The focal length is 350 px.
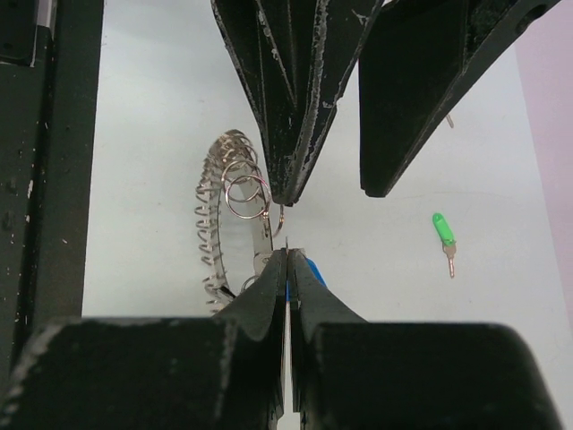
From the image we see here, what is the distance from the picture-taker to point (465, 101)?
560 millimetres

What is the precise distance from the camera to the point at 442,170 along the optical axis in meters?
0.505

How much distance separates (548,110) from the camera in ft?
1.987

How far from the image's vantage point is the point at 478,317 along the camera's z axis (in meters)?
0.477

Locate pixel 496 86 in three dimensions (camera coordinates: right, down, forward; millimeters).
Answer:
(362, -230, 609)

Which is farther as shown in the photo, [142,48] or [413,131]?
[142,48]

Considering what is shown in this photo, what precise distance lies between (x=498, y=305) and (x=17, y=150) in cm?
59.4

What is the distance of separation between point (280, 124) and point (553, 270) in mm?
646

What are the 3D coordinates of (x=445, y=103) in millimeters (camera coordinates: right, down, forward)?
(54, -39, 120)

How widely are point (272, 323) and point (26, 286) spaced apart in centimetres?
28.4

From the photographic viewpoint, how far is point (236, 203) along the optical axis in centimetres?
36.1

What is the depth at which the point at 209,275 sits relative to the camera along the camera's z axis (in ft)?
1.093

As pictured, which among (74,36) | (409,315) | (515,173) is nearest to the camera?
(74,36)

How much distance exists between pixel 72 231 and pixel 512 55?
2.521 feet

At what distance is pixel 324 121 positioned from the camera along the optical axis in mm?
110

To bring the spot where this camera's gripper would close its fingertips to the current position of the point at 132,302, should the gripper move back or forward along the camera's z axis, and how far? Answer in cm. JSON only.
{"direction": "forward", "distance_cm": 15.1}

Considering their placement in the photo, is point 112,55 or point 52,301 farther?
point 112,55

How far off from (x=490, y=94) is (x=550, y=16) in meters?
0.182

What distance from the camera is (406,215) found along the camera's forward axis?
18.00 inches

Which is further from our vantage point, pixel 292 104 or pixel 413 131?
pixel 413 131

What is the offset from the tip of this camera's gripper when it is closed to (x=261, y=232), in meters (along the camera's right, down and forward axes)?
(-0.028, -0.001, 0.207)

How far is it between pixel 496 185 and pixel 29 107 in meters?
0.608

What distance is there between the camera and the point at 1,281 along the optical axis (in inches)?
10.34

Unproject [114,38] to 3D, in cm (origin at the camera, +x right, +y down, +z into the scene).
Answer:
(-17.2, -17.5, 33.7)

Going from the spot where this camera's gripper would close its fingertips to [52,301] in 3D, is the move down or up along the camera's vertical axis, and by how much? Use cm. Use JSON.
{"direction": "down", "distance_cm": 5.1}

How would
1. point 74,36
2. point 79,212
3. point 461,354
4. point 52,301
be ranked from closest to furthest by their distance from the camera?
point 461,354 < point 52,301 < point 79,212 < point 74,36

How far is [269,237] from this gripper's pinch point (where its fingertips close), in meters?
0.207
